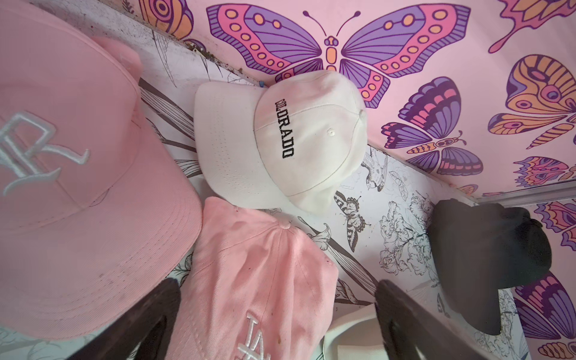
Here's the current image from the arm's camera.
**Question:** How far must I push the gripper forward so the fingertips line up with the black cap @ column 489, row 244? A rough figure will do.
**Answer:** about 8 inches

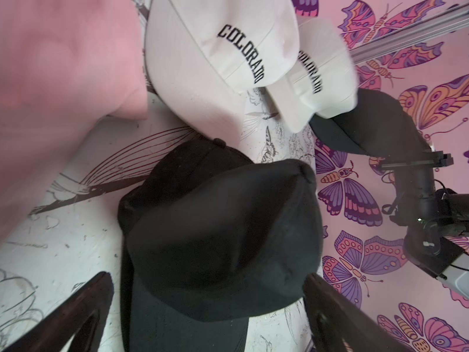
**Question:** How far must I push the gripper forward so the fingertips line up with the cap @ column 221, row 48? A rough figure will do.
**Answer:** about 7 inches

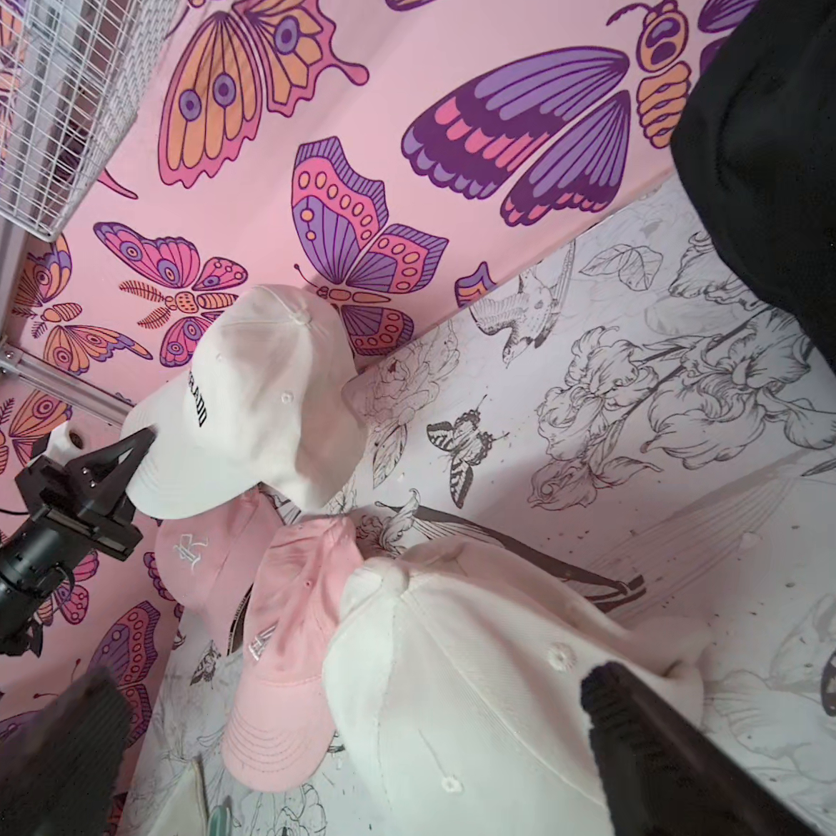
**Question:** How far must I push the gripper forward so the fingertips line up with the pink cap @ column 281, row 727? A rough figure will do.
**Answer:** about 7 inches

